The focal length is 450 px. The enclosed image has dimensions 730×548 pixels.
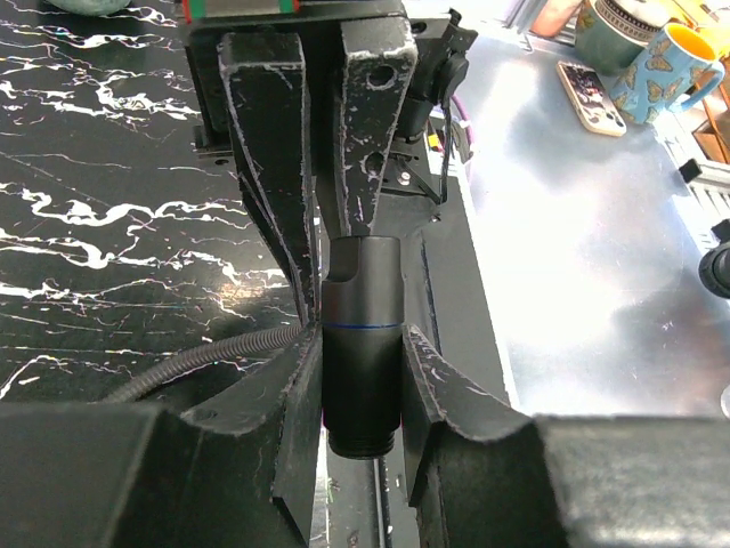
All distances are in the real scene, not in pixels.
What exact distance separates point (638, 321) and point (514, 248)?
15.7 centimetres

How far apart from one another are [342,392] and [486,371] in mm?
292

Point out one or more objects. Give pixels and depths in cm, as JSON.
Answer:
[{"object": "black cylindrical fitting", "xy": [363, 308], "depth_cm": 12.5}]

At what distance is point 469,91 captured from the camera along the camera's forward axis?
605 mm

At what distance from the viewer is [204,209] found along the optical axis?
395 millimetres

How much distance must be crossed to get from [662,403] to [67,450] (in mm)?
521

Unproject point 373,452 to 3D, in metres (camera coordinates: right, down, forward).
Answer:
(0.002, 0.051, 0.129)

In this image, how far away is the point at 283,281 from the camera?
0.382m

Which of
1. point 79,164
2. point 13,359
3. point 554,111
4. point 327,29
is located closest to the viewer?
point 327,29

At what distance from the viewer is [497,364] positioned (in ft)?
1.309

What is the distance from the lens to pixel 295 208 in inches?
6.08

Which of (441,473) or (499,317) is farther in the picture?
(499,317)

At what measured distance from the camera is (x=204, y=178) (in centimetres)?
41.1

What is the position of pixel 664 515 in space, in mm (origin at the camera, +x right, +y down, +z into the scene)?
(20, 16, 30)

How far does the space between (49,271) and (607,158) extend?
2.189 ft

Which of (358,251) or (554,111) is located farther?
(554,111)

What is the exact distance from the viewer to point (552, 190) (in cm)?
55.0

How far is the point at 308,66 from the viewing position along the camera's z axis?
133 millimetres
